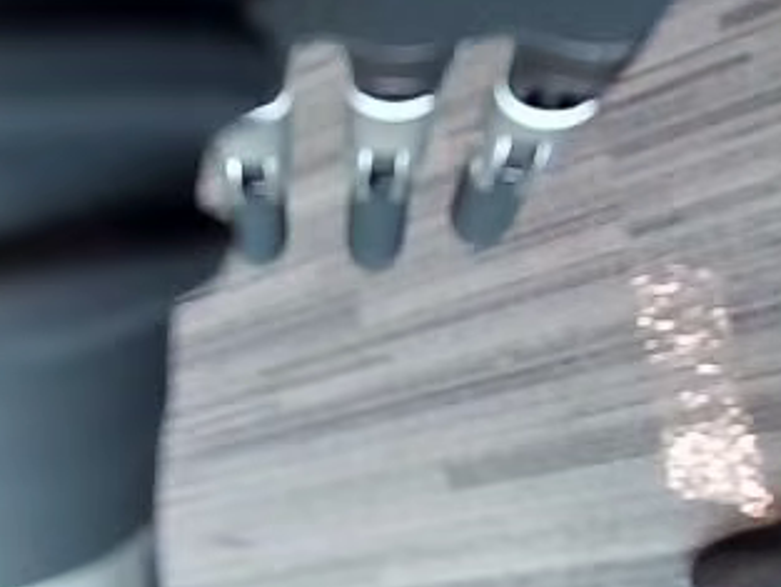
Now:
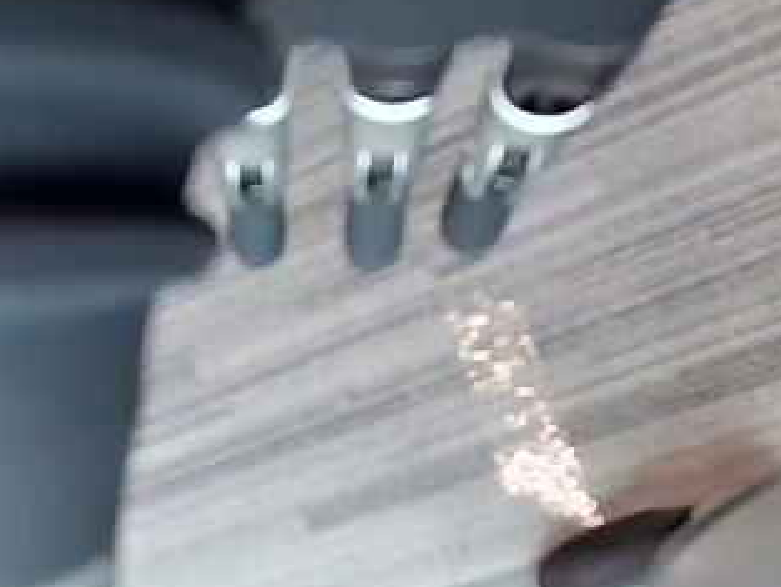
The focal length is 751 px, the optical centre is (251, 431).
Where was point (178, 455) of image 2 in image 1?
[330, 398]
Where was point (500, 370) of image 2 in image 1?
[684, 344]
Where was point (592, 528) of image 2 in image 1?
[762, 524]
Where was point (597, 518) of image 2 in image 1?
[770, 513]
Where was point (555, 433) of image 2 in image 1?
[736, 417]
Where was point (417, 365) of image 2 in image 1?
[591, 330]
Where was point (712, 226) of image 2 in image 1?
out of view
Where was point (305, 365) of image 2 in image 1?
[466, 320]
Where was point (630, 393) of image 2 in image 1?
out of view
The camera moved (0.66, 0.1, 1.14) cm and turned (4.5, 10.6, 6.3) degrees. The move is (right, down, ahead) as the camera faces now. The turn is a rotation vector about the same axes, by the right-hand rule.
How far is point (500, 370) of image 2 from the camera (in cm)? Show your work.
In image 1: (684, 344)
Lens distortion: small
Corrected for the turn = (684, 344) rotated by (-4.5, -10.6, -6.3) degrees = (505, 372)
Disparity in x = 505 - 500 = 5 px, too small to triangulate
Depth ≈ 59.7 cm
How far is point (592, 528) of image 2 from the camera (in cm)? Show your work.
In image 1: (762, 524)
Lens distortion: small
Corrected for the turn = (762, 524) rotated by (-4.5, -10.6, -6.3) degrees = (593, 528)
Disparity in x = 593 - 592 = 1 px, too small to triangulate
Depth ≈ 54.8 cm
